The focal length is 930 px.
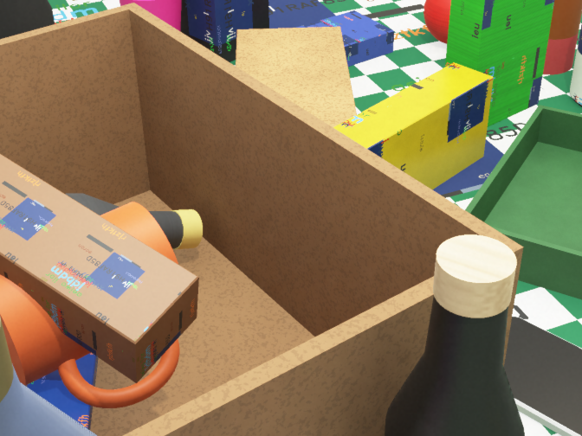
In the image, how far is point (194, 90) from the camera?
67.4 cm

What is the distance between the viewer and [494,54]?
0.85 metres

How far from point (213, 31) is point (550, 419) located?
57.6 centimetres

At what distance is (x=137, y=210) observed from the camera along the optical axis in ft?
1.69

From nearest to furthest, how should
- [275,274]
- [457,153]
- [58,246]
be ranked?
1. [58,246]
2. [275,274]
3. [457,153]

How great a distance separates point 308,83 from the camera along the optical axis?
0.86 meters

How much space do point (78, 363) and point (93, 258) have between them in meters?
0.10

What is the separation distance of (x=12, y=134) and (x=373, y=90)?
15.79 inches

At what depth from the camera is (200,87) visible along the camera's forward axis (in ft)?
2.18

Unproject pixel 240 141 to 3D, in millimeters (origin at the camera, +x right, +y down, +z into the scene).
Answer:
(-35, -53, 644)

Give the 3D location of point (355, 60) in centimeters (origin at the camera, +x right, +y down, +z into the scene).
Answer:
(7.0, -17.0, 101.3)

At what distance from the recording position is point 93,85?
729mm

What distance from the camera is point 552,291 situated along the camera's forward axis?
0.70 metres

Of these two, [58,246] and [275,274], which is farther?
[275,274]

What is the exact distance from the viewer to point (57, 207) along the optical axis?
483 millimetres

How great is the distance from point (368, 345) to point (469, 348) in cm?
6.8

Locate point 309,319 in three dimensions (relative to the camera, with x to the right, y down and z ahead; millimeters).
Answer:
(13, 71, 654)

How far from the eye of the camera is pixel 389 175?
0.52 metres

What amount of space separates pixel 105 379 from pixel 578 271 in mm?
344

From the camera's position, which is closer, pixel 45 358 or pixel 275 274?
pixel 45 358

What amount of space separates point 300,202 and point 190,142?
0.14m

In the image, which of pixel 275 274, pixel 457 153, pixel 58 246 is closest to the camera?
pixel 58 246
